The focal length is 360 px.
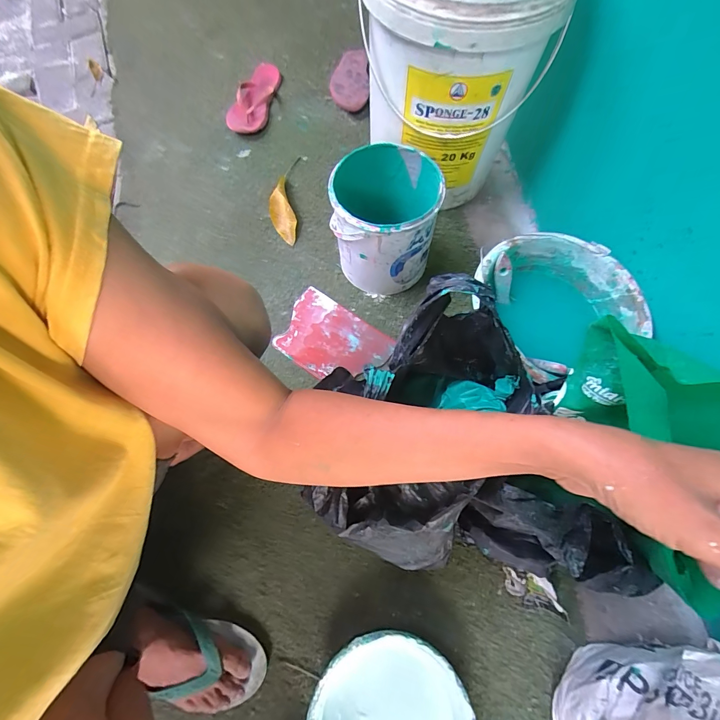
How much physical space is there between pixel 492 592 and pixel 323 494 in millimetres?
350

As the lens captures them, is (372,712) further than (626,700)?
Yes

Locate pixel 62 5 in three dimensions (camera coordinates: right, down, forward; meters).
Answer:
(-0.941, -1.122, 1.130)

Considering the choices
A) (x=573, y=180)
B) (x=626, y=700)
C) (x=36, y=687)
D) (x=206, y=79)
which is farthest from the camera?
(x=206, y=79)

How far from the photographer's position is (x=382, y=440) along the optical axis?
0.844 ft

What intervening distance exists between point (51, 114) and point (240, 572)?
58.1 cm

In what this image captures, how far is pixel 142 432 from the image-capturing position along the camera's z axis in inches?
10.66

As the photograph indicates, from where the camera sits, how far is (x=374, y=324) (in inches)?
27.42

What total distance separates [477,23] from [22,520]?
2.126 feet

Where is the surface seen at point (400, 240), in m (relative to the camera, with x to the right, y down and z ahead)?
(0.065, -0.189, 0.566)

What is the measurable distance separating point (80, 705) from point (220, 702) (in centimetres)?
28.9

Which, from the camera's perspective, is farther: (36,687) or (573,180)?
(573,180)

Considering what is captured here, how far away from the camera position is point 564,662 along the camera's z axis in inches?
19.55

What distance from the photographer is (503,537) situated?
456mm

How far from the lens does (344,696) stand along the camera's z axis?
1.491ft

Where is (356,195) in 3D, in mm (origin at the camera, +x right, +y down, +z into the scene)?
(-7, -332, 724)

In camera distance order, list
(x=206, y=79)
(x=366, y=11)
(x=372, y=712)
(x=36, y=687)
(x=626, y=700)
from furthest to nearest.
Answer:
(x=206, y=79), (x=366, y=11), (x=372, y=712), (x=626, y=700), (x=36, y=687)

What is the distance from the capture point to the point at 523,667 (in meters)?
0.497

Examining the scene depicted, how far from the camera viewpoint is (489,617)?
20.40 inches

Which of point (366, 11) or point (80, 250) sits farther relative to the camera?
point (366, 11)

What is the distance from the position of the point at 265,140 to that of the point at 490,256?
661 millimetres

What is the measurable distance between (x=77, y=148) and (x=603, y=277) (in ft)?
2.116

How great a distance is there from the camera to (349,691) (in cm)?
45.7
